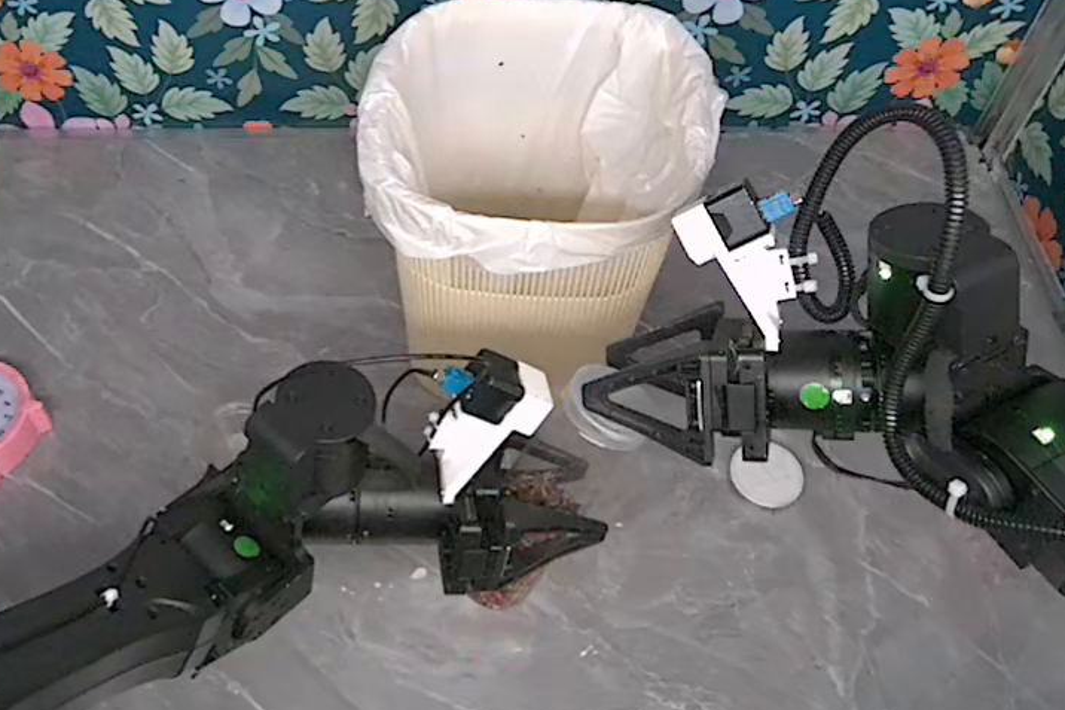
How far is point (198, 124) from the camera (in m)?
1.251
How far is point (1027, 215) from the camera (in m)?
1.214
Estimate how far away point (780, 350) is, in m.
0.605
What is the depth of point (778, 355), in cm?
60.3
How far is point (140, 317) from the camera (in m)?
1.074
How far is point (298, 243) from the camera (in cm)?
113.2
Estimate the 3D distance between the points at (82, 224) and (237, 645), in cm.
64.1
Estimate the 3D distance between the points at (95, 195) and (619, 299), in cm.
61.3
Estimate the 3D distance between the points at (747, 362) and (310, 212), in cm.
65.9
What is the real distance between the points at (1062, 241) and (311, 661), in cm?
88.9
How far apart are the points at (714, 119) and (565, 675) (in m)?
0.450
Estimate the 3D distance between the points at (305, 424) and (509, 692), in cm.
39.0
